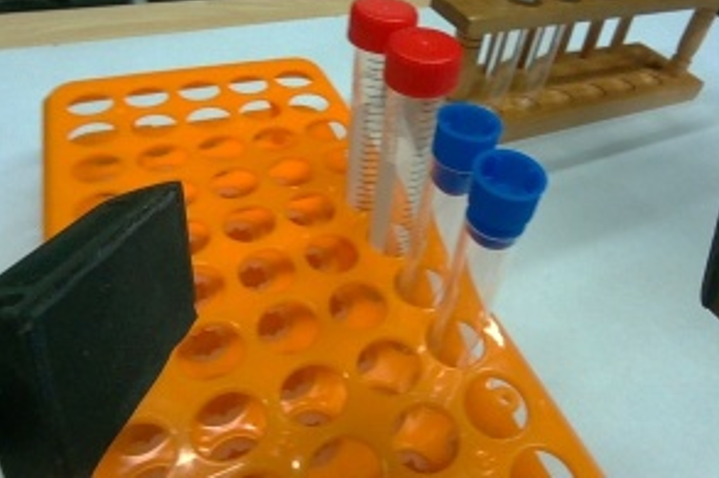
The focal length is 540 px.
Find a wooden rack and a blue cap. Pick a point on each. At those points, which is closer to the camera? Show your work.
Wooden rack: at (612, 79), depth ≈ 38.4 cm
Blue cap: at (506, 187), depth ≈ 11.8 cm
Compare the depths: 11.8 < 38.4
Closer: blue cap
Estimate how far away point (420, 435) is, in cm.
14.2
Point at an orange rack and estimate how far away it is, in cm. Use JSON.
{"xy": [305, 388], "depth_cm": 14.9}
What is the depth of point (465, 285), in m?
0.14
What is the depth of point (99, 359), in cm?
6.6
